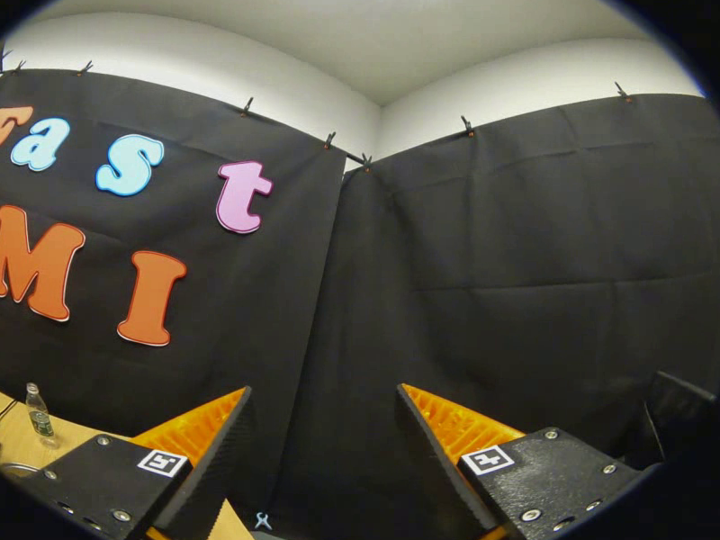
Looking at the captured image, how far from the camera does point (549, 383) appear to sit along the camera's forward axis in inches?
17.14

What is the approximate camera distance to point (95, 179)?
19.54 inches

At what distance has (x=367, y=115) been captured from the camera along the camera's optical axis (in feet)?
7.525

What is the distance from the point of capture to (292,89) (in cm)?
181.1

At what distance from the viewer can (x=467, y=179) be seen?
2.460 ft

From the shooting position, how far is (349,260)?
3.191 feet

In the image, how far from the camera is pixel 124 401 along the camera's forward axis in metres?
0.517

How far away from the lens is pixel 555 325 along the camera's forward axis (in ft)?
1.544

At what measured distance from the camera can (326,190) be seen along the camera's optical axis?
3.347ft

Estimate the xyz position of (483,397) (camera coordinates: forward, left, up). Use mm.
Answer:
(531, -280, -314)

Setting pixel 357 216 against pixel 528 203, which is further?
pixel 357 216

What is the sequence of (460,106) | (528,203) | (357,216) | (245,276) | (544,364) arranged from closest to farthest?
(544,364), (528,203), (245,276), (357,216), (460,106)

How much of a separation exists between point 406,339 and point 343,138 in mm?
2015

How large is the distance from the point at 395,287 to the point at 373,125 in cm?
218.6

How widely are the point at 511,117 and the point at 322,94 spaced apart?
6.192 ft

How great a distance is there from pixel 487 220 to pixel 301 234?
23.13 inches

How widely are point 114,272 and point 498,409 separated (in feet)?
3.266

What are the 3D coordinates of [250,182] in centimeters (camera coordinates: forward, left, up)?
(81.8, 33.9, 31.6)

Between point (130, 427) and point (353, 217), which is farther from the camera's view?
point (353, 217)

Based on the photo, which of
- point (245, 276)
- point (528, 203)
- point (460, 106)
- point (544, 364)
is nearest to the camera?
point (544, 364)

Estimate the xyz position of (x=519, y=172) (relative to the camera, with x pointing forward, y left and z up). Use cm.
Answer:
(63.1, -43.0, 28.3)

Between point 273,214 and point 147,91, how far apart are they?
0.737 meters

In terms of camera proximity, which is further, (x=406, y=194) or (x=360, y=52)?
(x=360, y=52)
